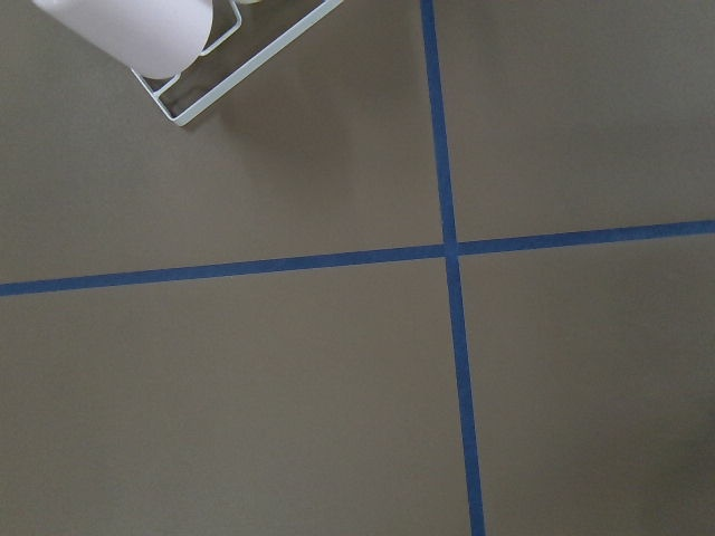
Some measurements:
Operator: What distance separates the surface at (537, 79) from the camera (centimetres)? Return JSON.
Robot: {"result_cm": 39.0}
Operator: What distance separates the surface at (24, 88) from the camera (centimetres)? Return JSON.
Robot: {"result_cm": 43.6}
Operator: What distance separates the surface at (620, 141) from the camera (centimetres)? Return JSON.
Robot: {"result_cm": 38.1}
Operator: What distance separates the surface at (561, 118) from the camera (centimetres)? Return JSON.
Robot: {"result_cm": 38.7}
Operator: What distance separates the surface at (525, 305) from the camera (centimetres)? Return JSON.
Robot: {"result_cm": 38.3}
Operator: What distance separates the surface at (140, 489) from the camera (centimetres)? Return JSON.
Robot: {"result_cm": 40.8}
